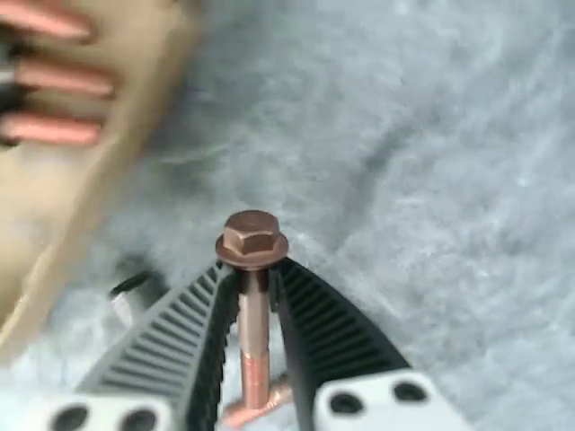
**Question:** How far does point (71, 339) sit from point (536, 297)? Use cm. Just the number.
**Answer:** 16.9

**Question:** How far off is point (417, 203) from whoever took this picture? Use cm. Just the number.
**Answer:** 12.8

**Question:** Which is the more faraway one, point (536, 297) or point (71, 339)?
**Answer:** point (71, 339)

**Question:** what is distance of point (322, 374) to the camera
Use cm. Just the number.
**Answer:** 8.1

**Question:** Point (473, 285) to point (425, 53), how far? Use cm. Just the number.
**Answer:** 7.6

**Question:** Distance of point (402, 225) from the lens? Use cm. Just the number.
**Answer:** 13.0

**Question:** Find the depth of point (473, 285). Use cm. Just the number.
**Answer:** 13.5

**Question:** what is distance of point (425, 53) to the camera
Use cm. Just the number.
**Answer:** 11.6

